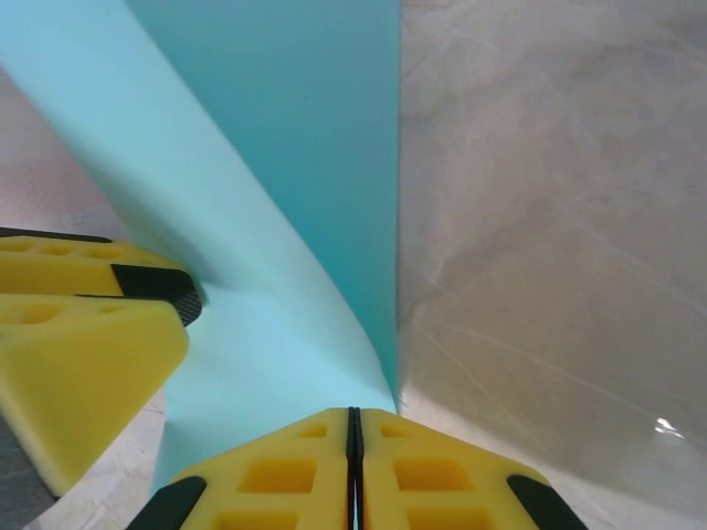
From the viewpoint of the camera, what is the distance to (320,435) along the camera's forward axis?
0.08 metres

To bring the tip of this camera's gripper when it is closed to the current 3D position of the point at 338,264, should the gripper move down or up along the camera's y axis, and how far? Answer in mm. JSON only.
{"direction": "up", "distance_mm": 36}

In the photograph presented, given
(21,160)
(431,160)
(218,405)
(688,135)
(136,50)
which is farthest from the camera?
(21,160)

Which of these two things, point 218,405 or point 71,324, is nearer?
point 71,324

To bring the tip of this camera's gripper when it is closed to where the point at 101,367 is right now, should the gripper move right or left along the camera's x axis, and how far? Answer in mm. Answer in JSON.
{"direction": "left", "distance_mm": 53}

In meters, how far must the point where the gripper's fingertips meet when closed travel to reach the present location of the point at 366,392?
0.02

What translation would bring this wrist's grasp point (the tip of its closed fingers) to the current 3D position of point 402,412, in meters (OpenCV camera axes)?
(0.011, 0.000, 0.011)

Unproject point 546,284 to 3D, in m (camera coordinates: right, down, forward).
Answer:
(0.035, 0.003, 0.076)

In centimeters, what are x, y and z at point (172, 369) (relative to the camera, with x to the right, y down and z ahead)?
(-4.3, 2.5, 10.5)

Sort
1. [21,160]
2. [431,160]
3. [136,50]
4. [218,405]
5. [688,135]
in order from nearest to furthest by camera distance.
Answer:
[688,135] < [431,160] < [136,50] < [218,405] < [21,160]

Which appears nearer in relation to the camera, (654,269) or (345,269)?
(654,269)

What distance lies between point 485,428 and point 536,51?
0.238 feet

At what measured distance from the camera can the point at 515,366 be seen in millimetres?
84

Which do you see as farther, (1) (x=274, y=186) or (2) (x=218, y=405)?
(2) (x=218, y=405)

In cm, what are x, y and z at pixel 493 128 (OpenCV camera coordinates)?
(2.4, -2.3, 7.2)

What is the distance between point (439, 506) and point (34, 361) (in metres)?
0.07

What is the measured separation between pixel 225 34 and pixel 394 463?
0.09 m

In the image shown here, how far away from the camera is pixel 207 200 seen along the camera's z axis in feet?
0.37

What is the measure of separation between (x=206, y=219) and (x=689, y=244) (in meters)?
0.10

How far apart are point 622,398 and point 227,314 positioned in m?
0.10

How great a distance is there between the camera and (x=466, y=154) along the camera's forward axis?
7.6 centimetres

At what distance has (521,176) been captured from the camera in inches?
2.85

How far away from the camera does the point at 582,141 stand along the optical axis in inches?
2.60

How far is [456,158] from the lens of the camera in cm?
7.7

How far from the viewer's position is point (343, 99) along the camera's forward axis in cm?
8.4

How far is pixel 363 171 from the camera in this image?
0.286 feet
